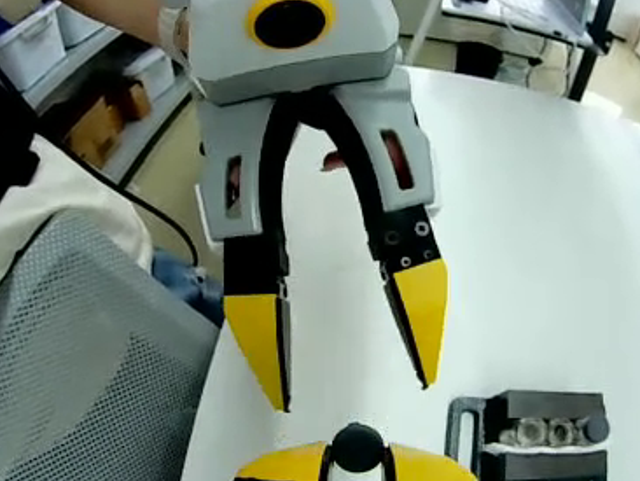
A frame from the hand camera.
closer to camera: the spot at (518, 417) or the spot at (180, 287)? Reply in plain English.
Closer: the spot at (518, 417)
Which has the larger distance to the camera, the spot at (105, 49) or the spot at (298, 466)? Reply in plain English.
The spot at (105, 49), I'd say.
Let me know the depth of the spot at (514, 18). Round it. Reply in plain English.
The camera is 19 inches from the spot at (514, 18).
I'm trying to figure out if the spot at (147, 439) or the spot at (243, 207) is closer to the camera. Which? Reply in plain English.
The spot at (243, 207), it seems.
Kindly provide the distance between the spot at (147, 439) and the spot at (518, 417). Round it. Reply in plain English.
About 11 inches.
